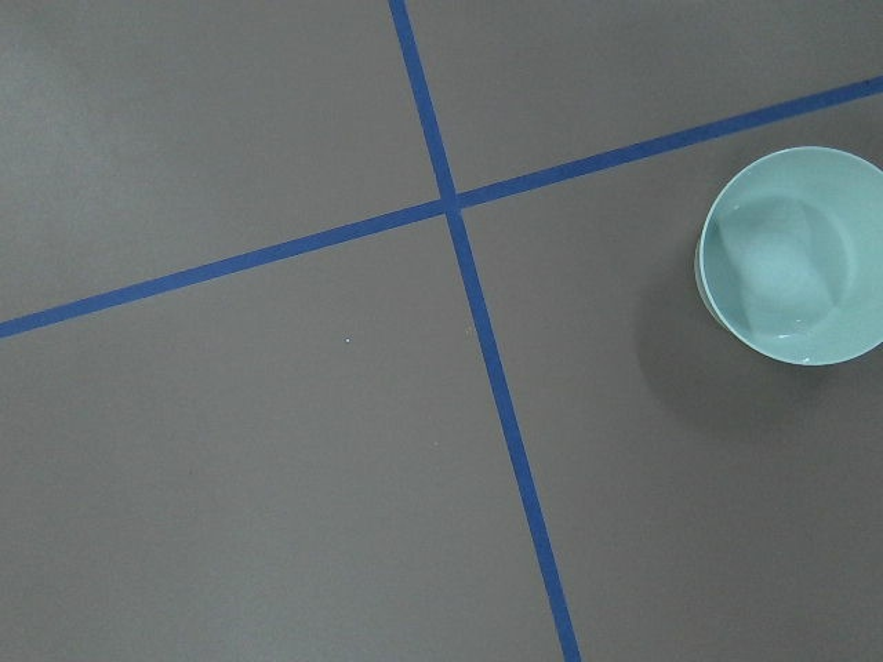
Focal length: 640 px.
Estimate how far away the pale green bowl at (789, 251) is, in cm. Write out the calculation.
Physical size ≈ 12.5 cm
Edges: (789, 149), (789, 362)
Apparent size = 362 − 149 = 213 px
Depth = focal length × physical size / apparent size = 640 × 12.5 / 213 = 37.6 cm
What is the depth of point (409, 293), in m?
0.41
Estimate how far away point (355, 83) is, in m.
0.42
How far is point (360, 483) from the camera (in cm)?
41.5
